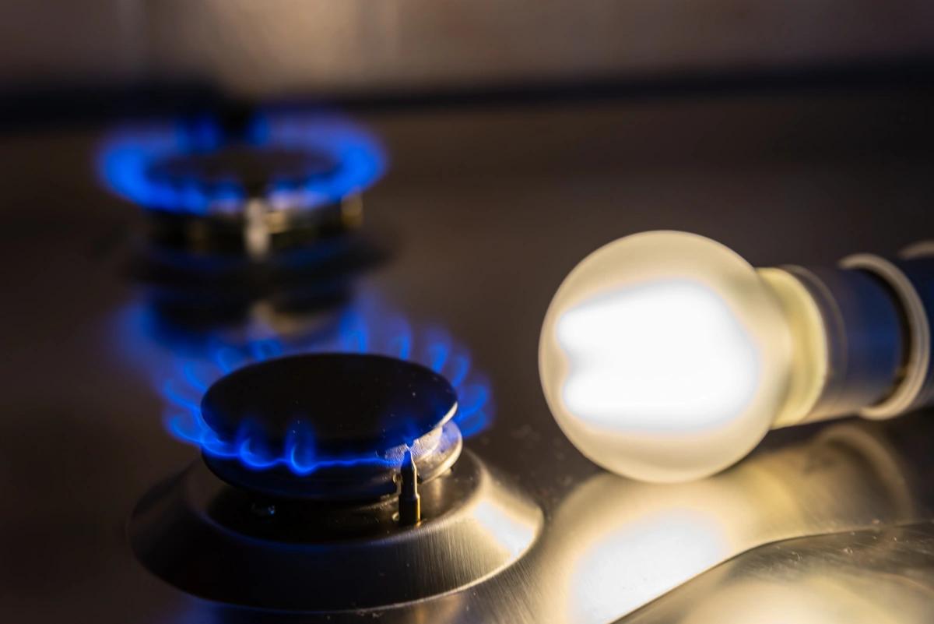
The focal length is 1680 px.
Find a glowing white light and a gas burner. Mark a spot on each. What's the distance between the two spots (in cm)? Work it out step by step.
Glowing white light: pixel (664, 357), depth ≈ 40.3 cm
Gas burner: pixel (331, 493), depth ≈ 39.0 cm
Difference in the image plane ≈ 8.5 cm
Depth difference = 40.3 − 39.0 = 1.3 cm
Distance = √(difference in the image plane² + depth difference²) = √(8.5² + 1.3²) = 8.6 cm
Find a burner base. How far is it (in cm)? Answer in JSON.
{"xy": [330, 541], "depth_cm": 39.2}
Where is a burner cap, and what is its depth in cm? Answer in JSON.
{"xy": [330, 424], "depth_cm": 39.1}
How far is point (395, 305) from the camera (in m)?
0.564
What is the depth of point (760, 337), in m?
0.400
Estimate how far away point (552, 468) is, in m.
0.444
